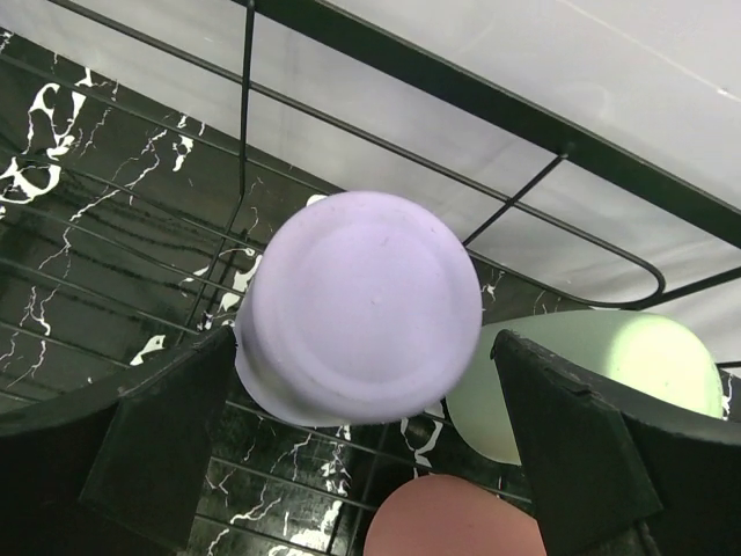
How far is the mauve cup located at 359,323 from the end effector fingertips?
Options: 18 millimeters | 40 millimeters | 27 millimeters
40 millimeters
